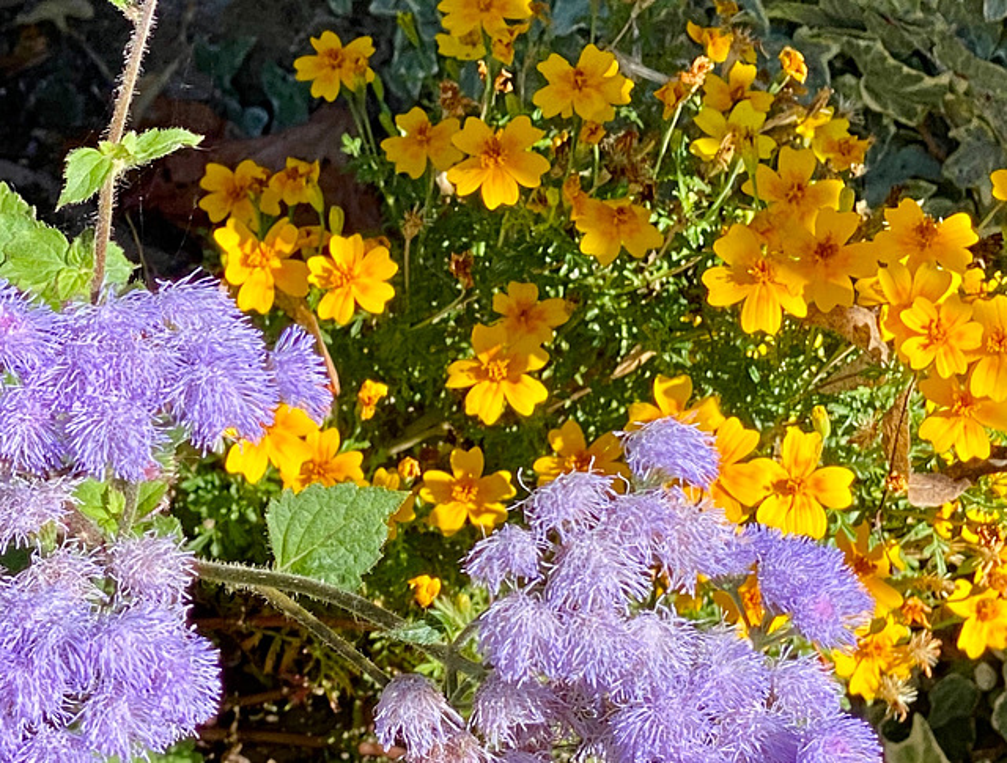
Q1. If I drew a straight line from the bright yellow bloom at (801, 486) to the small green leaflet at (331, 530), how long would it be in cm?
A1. 11.8 centimeters

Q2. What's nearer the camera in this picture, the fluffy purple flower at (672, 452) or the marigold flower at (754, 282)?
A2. The fluffy purple flower

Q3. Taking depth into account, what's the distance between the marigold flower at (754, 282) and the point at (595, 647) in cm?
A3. 12.8 centimeters

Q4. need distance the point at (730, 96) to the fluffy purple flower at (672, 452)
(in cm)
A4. 14.3 centimeters

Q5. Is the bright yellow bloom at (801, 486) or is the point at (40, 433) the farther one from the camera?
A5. The bright yellow bloom at (801, 486)

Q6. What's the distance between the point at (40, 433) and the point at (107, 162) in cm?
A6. 5.4 centimeters

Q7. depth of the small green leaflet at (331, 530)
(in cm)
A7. 41.2 centimeters

